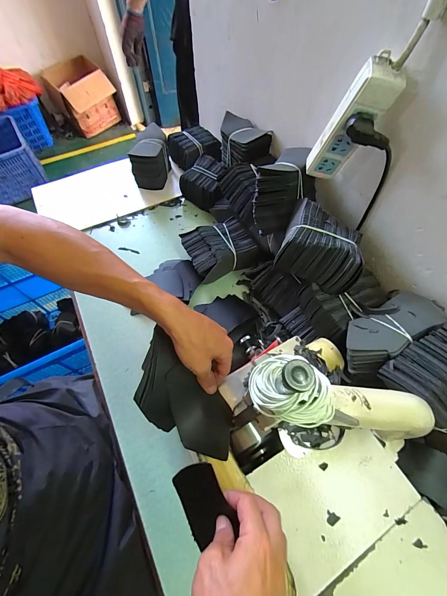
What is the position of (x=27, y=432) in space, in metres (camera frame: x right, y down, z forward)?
(-0.290, 0.200, 0.410)

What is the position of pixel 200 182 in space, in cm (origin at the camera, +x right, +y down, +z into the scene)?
(-6.1, -30.4, 73.2)

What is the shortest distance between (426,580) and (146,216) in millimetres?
828

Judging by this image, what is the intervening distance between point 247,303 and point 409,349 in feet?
1.070

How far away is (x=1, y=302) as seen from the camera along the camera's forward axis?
1.316 metres

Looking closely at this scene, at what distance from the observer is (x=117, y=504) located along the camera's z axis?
1.450 feet

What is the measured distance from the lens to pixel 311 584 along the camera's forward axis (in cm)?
29.8

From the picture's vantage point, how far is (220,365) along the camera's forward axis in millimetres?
379

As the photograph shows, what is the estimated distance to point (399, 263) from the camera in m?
0.474

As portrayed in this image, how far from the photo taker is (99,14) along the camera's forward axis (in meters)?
1.918

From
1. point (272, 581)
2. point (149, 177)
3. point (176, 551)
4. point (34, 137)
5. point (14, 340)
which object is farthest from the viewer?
point (34, 137)

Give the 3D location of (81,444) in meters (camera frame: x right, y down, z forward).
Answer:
(-0.236, 0.244, 0.461)

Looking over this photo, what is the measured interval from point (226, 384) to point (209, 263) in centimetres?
29.1

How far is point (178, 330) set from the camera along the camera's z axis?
33.3 centimetres

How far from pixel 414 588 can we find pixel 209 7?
1.123m

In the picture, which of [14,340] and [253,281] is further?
[14,340]

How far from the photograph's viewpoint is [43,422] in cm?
44.1

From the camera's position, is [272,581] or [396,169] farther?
[396,169]

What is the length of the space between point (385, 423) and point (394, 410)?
0.016 m

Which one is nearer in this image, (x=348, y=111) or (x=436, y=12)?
(x=436, y=12)

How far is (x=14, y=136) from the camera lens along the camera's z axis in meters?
2.026

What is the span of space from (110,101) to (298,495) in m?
2.762

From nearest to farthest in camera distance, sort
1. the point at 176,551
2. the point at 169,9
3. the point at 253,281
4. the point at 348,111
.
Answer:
the point at 348,111 → the point at 176,551 → the point at 253,281 → the point at 169,9
